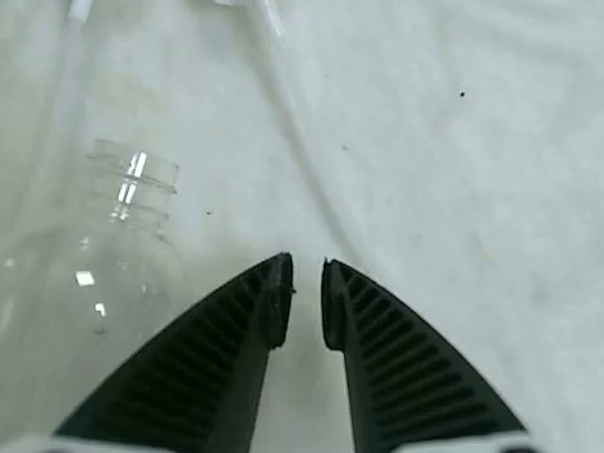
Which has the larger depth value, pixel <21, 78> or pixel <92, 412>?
Pixel <21, 78>.

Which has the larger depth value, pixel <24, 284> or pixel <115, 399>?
Pixel <24, 284>.

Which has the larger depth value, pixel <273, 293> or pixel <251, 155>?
Pixel <251, 155>.

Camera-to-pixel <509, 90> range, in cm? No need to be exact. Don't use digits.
Sixteen centimetres.

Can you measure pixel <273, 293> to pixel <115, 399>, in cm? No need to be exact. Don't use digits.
Four centimetres.

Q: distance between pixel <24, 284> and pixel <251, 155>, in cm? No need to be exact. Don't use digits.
Seven centimetres.

